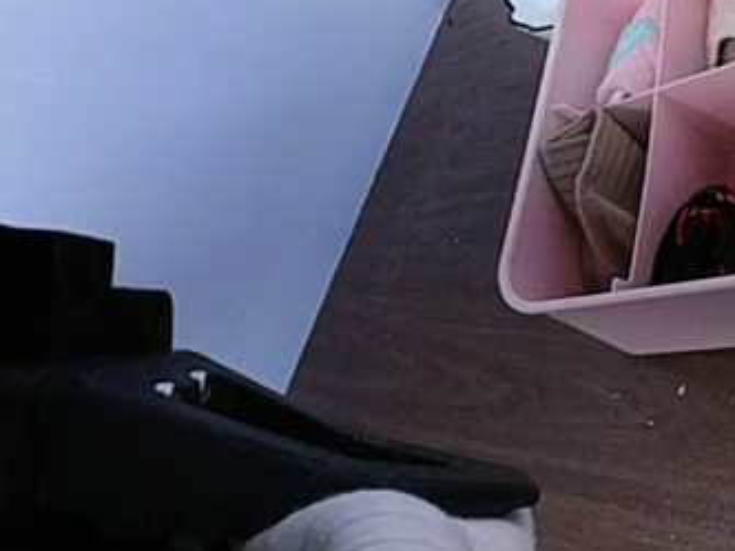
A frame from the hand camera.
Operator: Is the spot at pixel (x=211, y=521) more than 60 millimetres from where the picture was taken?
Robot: Yes.
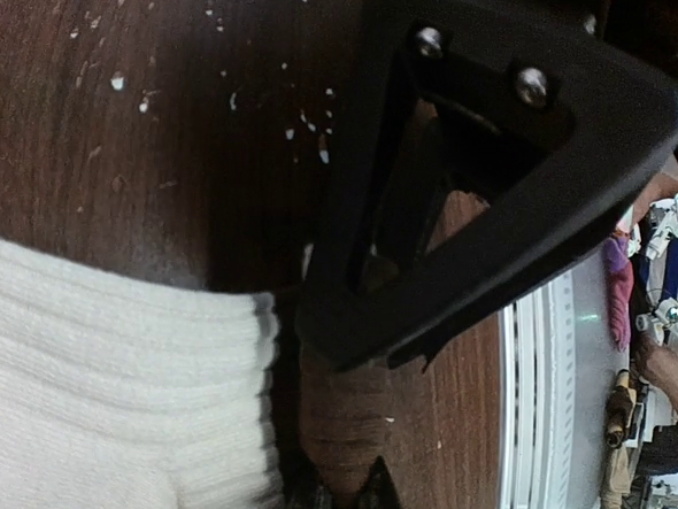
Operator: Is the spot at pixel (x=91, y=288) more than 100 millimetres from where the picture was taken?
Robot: No.
